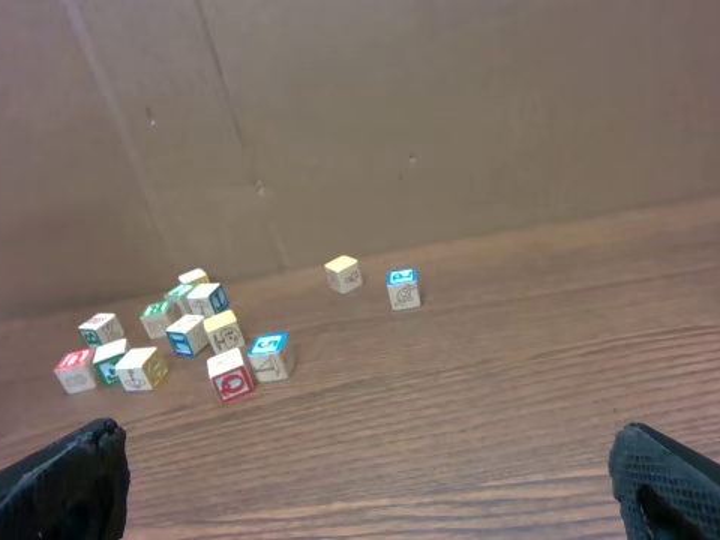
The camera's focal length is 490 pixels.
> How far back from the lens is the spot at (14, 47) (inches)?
21.8
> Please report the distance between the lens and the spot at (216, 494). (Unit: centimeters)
33.7
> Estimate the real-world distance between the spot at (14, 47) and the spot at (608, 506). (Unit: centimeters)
70.7
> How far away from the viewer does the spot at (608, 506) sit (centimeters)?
25.7
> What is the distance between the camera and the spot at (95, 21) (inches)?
21.0
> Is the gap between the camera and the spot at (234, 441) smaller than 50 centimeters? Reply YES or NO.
YES
